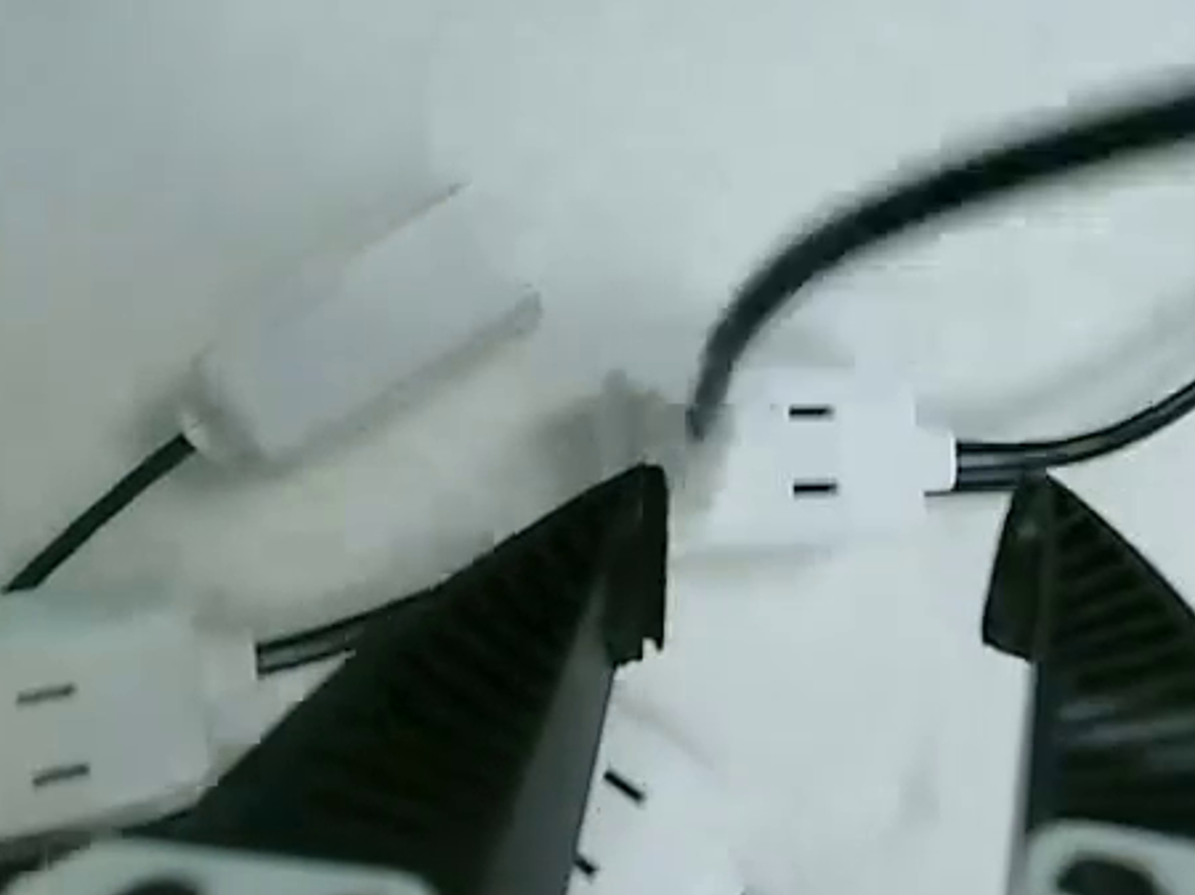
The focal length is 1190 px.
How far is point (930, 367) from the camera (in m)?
0.21
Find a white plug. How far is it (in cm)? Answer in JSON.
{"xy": [423, 301], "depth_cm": 17.2}
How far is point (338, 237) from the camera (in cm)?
20.0
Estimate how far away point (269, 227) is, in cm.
19.9
